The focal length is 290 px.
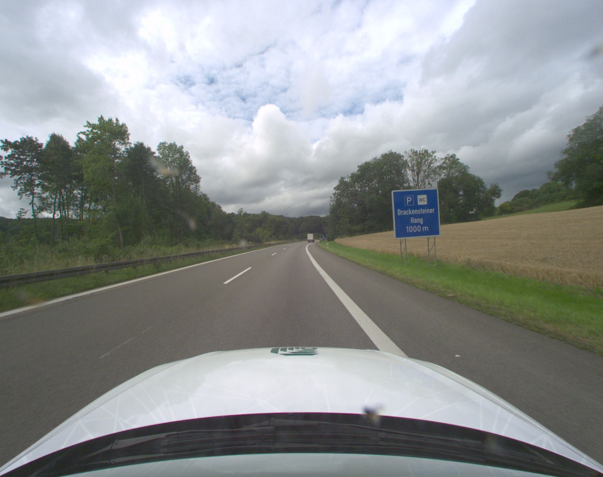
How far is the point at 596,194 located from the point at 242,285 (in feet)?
266

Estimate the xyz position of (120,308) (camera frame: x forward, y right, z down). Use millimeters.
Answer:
(6387, -4177, 1581)

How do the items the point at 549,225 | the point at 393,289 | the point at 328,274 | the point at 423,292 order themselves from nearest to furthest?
the point at 423,292 < the point at 393,289 < the point at 328,274 < the point at 549,225

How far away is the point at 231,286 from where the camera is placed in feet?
30.8

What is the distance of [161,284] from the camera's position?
10.1 m

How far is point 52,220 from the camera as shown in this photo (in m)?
48.5

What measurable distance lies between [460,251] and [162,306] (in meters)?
21.4

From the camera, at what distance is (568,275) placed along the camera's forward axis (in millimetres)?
11199

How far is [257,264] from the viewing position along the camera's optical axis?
17.9 m

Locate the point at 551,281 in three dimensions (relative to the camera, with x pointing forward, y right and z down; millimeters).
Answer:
(11664, 9766, 1657)

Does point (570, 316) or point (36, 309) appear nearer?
point (570, 316)

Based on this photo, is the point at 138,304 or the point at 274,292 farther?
the point at 274,292

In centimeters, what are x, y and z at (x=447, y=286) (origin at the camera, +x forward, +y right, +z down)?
(862, 427, 141)

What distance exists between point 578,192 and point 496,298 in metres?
74.3

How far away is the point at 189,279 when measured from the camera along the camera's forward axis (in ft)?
36.3

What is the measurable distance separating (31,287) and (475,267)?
62.2 feet

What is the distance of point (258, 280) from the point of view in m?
10.9

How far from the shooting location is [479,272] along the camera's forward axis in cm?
1441

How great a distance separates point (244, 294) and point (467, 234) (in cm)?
3441

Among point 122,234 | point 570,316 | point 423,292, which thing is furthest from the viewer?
point 122,234

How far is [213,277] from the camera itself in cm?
1188

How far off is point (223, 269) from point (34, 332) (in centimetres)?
1054

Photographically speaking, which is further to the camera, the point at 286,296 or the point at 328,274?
the point at 328,274
